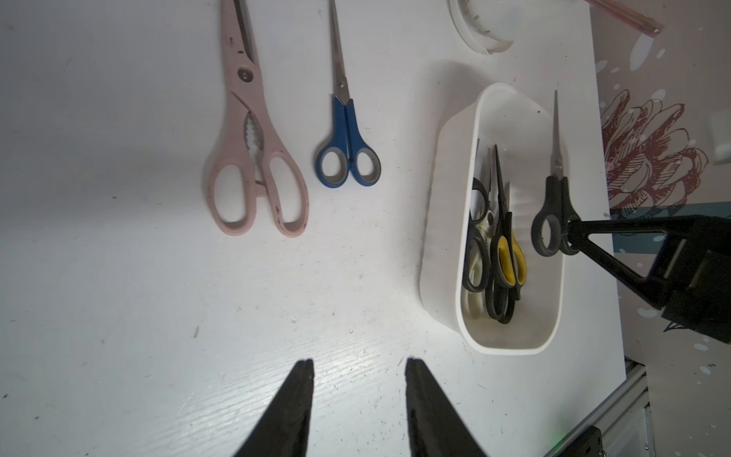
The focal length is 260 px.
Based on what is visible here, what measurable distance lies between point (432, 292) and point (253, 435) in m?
0.213

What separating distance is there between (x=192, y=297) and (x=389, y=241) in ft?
0.569

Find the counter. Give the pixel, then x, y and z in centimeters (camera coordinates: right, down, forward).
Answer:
[114, 276], at (-16.4, 2.9, 16.7)

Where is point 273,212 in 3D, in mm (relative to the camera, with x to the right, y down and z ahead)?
(-74, -12, 209)

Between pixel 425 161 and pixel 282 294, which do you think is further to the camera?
pixel 425 161

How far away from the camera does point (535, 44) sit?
39.8 cm

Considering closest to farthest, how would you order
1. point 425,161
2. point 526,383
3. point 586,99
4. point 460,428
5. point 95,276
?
point 460,428
point 95,276
point 425,161
point 526,383
point 586,99

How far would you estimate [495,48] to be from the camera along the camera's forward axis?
0.328 meters

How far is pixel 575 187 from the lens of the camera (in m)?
0.440

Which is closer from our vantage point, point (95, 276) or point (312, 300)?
point (95, 276)

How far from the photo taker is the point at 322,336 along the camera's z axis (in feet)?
0.762

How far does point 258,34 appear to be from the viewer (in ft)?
0.695

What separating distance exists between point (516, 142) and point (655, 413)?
647mm

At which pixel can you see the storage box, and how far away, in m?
(440, 236), 0.256 m

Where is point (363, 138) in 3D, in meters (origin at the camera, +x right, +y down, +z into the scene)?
(-0.002, -0.083, 0.256)

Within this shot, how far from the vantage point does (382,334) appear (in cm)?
26.1

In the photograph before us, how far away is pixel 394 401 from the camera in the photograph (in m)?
0.266

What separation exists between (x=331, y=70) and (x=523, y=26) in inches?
8.92

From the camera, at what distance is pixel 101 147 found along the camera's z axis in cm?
16.4
